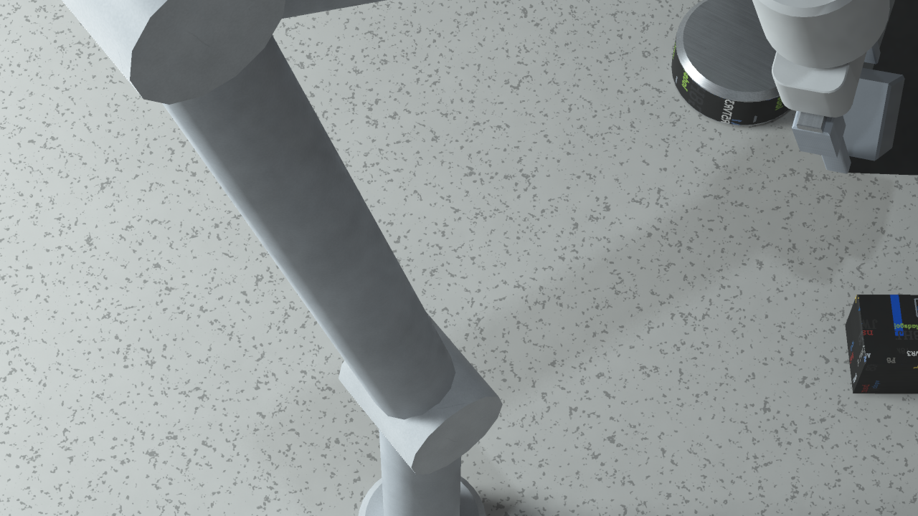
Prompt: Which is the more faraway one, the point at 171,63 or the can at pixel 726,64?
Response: The can at pixel 726,64

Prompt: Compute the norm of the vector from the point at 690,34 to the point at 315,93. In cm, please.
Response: 23.8 cm

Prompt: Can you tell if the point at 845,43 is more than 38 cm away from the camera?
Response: Yes

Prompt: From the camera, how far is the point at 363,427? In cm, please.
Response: 113.9 cm

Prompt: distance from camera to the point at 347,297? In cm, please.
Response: 76.7 cm

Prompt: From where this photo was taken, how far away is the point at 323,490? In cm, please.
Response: 111.9 cm

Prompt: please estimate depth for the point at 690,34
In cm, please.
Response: 123.9 cm

